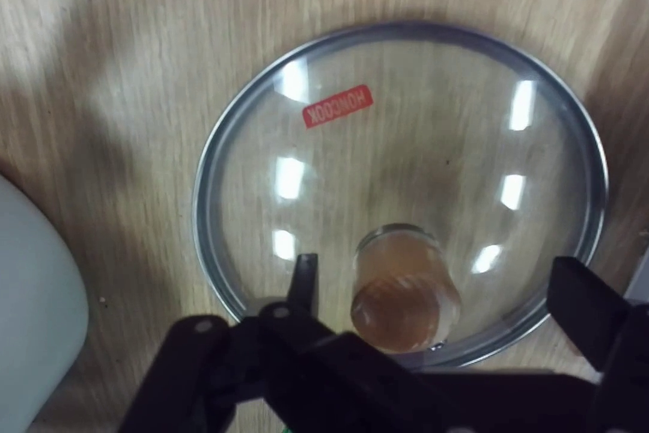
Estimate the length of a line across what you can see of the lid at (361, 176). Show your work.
Real size ≈ 17.0 cm
Opposite edges: (211, 135), (596, 242)
Size in the image = √((596 − 211)² + (242 − 135)²) = 400 px
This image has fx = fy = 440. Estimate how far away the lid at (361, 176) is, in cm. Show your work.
Depth = focal length × real size ÷ size in the image = 440 × 17.0 ÷ 400 = 18.7 cm
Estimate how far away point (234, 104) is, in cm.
17.4
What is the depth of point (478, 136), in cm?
17.8
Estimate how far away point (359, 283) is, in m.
0.147
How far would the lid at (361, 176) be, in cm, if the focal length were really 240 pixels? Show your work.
Depth = focal length × real size ÷ size in the image = 240 × 17.0 ÷ 400 = 10.2 cm
